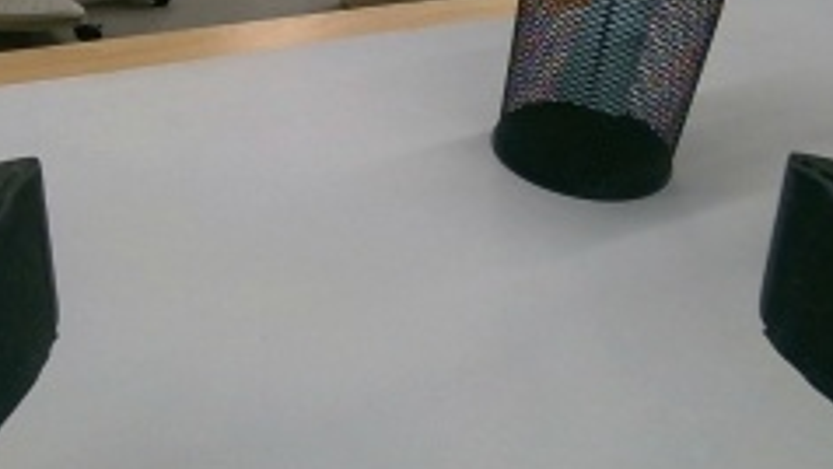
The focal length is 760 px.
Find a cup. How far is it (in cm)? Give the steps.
Position in the image: (610, 40)
Opposite edges: (512, 48), (699, 79)
Size in the image = √((699 − 512)² + (79 − 48)²) = 190 px
Actual size ≈ 7.6 cm
Distance = focal length × actual size / size in the image = 760 × 7.6 / 190 = 30.4 cm
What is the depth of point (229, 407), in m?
0.222
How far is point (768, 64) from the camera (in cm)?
46.9
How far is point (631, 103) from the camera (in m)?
0.307
